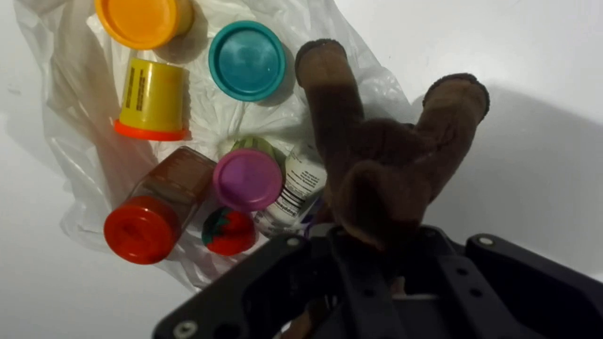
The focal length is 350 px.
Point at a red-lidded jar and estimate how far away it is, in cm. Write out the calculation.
Pixel: (145, 224)
Edges: (135, 187), (187, 222)
Size in the image = √((187 − 135)² + (222 − 187)²) = 63 px
Actual size ≈ 4.1 cm
Depth = focal length × actual size / size in the image = 350 × 4.1 / 63 = 22.8 cm
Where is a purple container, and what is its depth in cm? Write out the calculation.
Pixel: (248, 174)
Edges: (213, 180), (282, 180)
Size in the image = 282 − 213 = 69 px
Actual size ≈ 5.1 cm
Depth = focal length × actual size / size in the image = 350 × 5.1 / 69 = 25.9 cm
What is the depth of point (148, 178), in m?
0.24
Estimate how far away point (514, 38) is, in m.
0.27
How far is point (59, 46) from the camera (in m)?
0.22
